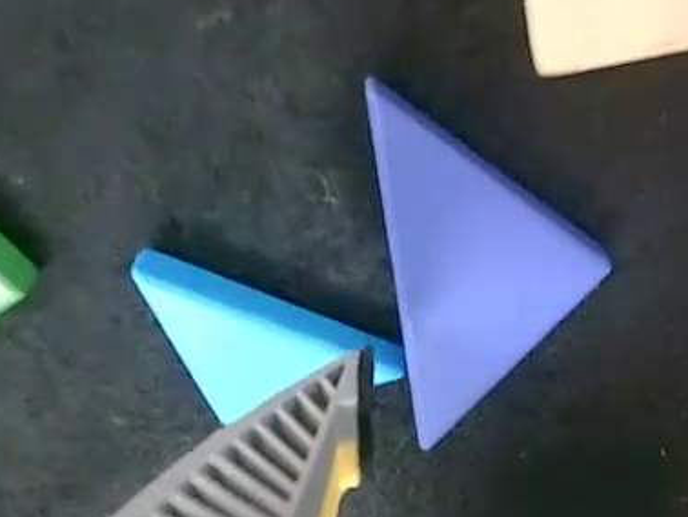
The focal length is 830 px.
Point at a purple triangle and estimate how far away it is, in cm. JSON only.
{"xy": [492, 270], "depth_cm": 12.9}
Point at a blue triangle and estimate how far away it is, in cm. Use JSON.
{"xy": [246, 344], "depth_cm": 13.4}
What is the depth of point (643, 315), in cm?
14.3
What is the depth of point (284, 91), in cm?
12.2
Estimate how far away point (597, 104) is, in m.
0.12
